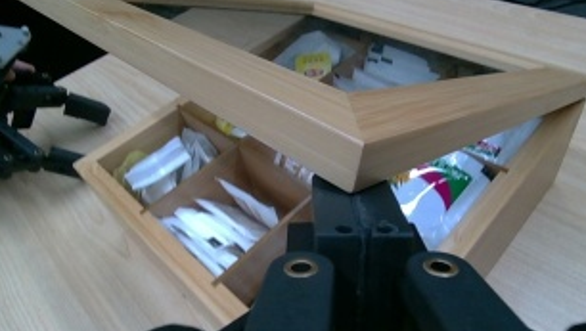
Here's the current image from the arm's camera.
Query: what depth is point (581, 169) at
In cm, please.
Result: That's 29cm.
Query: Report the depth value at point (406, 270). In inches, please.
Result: 3in or so.
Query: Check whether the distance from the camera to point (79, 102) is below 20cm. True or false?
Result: false
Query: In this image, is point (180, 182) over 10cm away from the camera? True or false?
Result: true
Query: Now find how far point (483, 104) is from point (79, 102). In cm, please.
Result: Estimated: 39cm.
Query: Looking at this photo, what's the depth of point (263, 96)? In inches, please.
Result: It's about 4in away.
